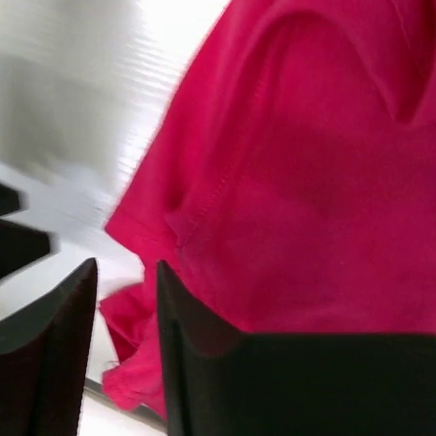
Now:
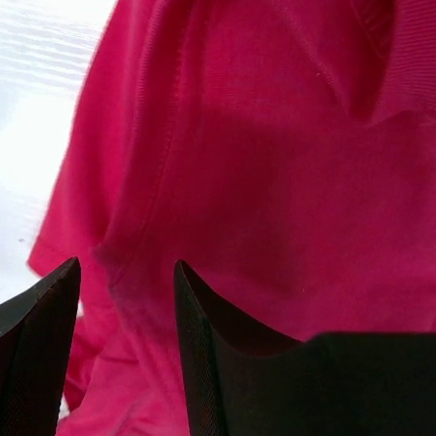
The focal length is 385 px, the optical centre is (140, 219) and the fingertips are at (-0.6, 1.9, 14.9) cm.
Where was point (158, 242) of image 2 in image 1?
[220, 217]
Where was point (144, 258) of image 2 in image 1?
[209, 229]
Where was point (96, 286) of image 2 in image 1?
[166, 247]
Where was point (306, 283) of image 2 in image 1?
[345, 260]
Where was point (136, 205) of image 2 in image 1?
[207, 184]
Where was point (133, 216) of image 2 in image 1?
[204, 194]
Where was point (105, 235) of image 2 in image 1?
[179, 207]
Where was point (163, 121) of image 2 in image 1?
[241, 122]
